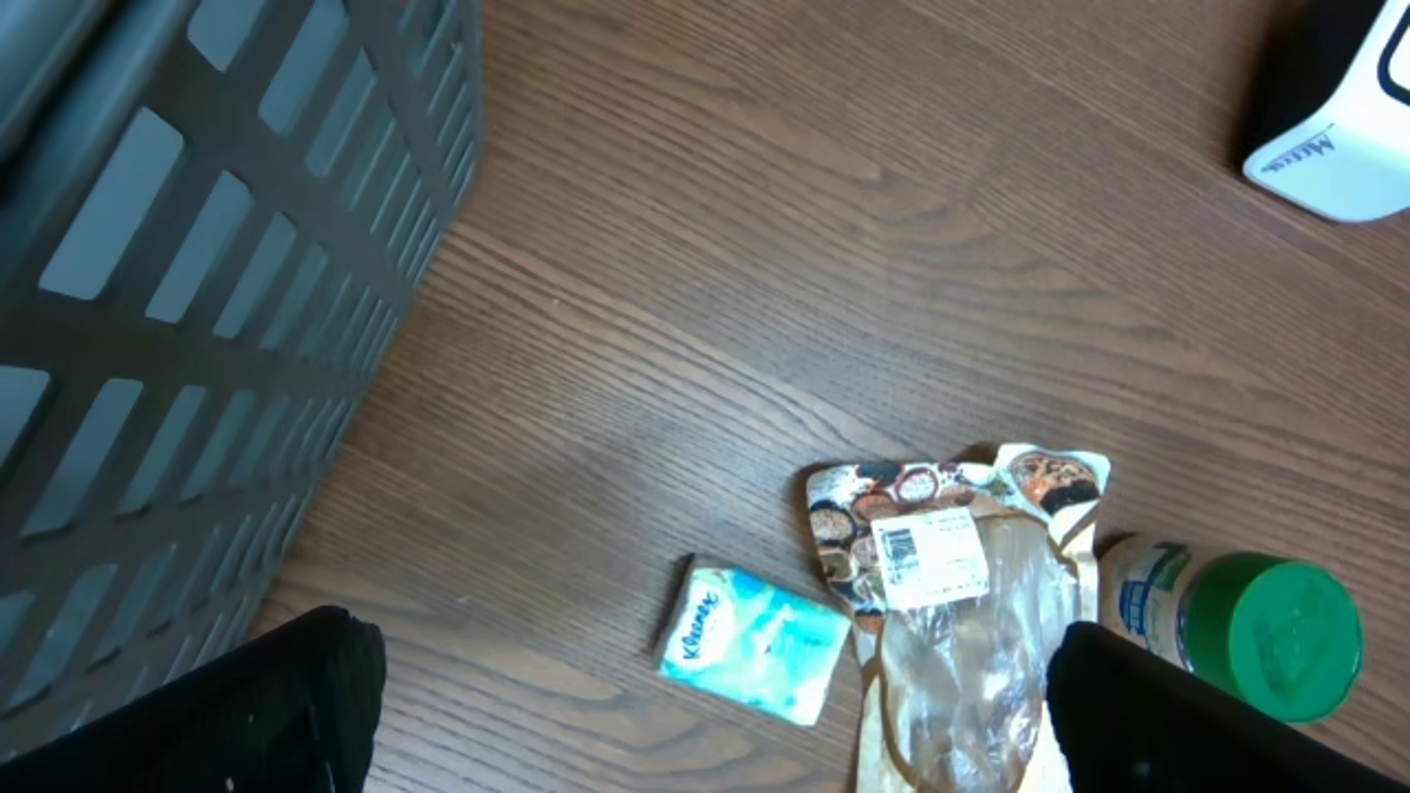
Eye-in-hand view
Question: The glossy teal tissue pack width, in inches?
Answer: 2.0 in.

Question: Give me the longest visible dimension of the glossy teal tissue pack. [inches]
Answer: 2.9 in.

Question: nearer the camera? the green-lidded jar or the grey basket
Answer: The grey basket.

